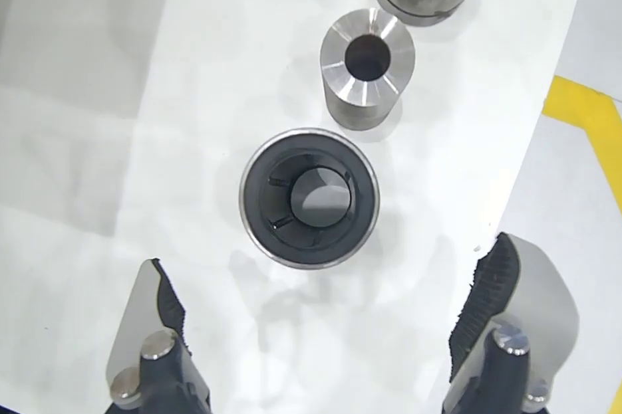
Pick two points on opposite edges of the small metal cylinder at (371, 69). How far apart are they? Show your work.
Real size ≈ 3.7 cm
Edges: (320, 69), (413, 69)
Size in the image = 413 - 320 = 93 px
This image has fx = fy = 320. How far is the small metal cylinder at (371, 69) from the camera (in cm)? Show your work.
Depth = focal length * real size / size in the image = 320 * 3.7 / 93 = 12.7 cm
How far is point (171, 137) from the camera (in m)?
0.178
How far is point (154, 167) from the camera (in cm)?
18.1
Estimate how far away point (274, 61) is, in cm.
17.0
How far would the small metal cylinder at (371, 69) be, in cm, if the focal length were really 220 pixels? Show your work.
Depth = focal length * real size / size in the image = 220 * 3.7 / 93 = 8.8 cm
